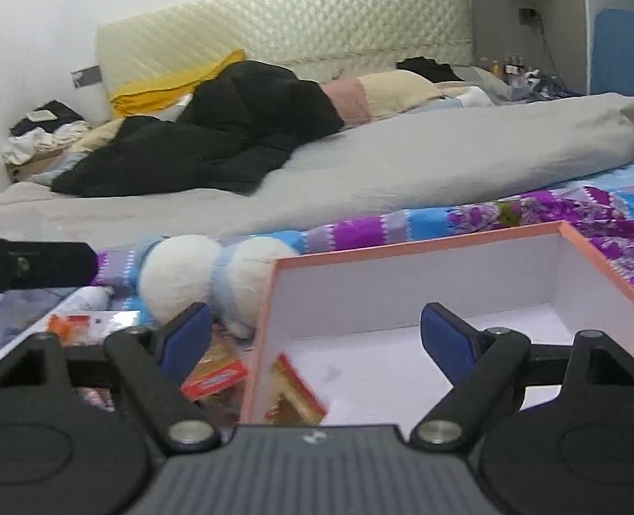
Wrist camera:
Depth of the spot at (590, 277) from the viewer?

about 38.0 cm

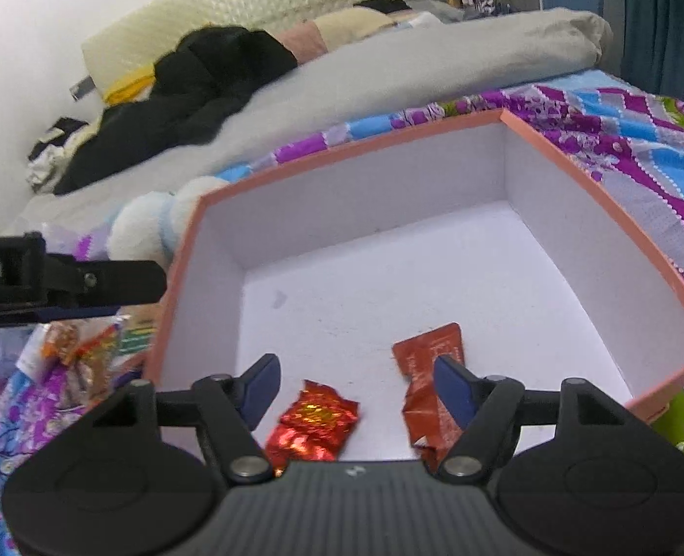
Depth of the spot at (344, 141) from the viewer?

about 50.8 cm

